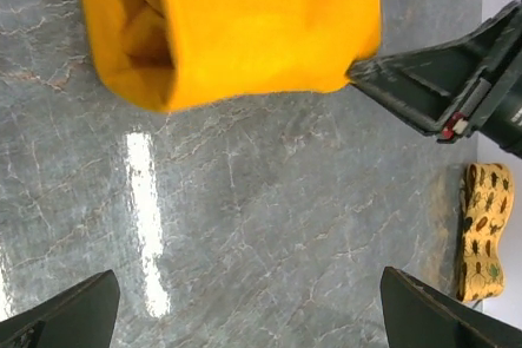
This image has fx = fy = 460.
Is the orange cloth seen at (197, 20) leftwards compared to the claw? yes
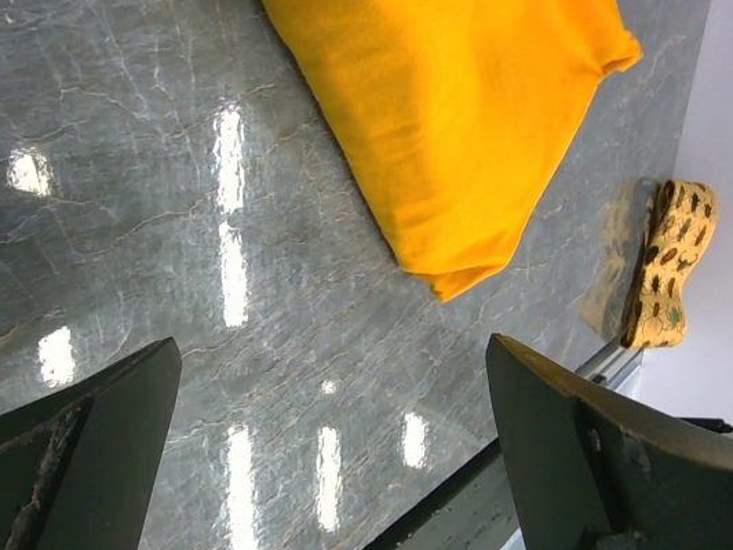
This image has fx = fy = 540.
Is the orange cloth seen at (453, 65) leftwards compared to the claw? no
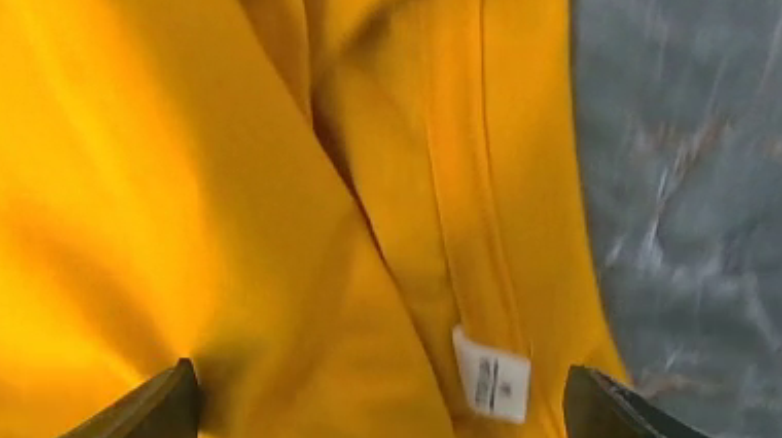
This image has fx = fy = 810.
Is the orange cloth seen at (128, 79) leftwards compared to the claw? yes
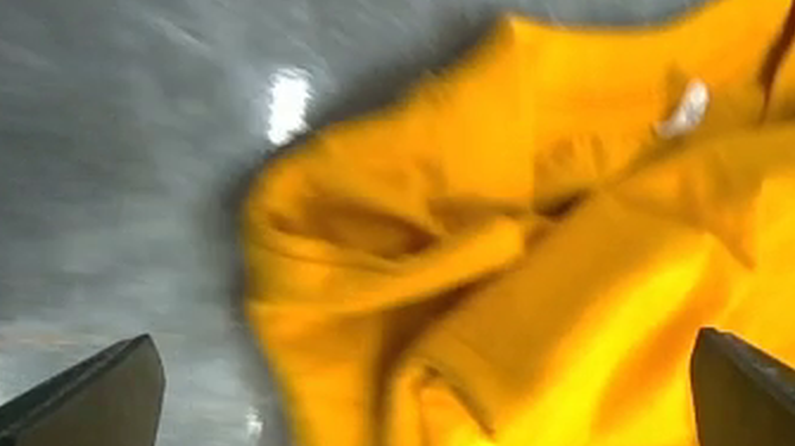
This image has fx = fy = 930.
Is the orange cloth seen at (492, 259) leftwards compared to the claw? no
